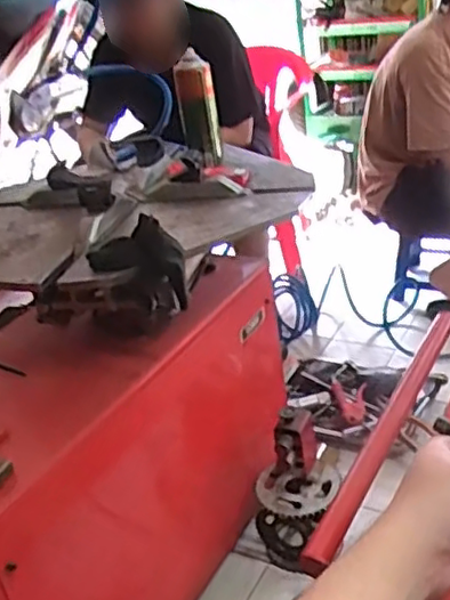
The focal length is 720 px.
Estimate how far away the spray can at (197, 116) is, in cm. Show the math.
Endpoints: (188, 51), (206, 167)
Real span ≈ 21.9 cm
Span in the image = √((206 − 188)² + (167 − 51)²) = 117 px
Depth = focal length × real span / span in the image = 720 × 21.9 / 117 = 134.8 cm
